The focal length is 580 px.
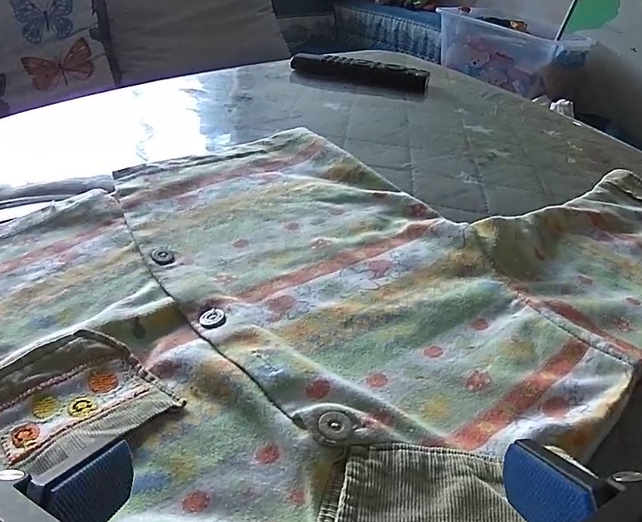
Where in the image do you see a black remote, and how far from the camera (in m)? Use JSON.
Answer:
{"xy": [359, 69], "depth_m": 0.657}

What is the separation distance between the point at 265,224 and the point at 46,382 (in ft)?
0.55

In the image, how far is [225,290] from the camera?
0.974 feet

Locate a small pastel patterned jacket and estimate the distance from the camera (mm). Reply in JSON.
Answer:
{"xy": [300, 300], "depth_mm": 291}

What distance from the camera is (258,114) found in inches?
21.01

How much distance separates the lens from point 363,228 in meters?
0.35

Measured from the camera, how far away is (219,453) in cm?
20.7

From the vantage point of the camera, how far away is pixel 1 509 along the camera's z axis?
78 mm

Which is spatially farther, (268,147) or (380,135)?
(380,135)

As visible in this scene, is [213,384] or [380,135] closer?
[213,384]

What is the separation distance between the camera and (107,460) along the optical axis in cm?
11.9

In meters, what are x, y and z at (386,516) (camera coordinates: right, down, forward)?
(0.023, 0.087, 0.185)

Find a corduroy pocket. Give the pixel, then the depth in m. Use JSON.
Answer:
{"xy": [424, 510], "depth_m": 0.187}

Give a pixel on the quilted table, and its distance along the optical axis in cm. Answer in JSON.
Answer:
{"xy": [510, 143], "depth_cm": 52.9}

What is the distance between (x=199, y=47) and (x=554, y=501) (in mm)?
1910

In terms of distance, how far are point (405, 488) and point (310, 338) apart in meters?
0.09

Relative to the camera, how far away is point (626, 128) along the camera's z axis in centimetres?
156.4

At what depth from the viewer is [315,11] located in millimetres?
2122

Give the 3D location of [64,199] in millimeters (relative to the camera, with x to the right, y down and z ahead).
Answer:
(-183, -46, 385)

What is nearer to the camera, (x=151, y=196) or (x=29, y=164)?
(x=151, y=196)

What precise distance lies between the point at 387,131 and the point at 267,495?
0.39 m
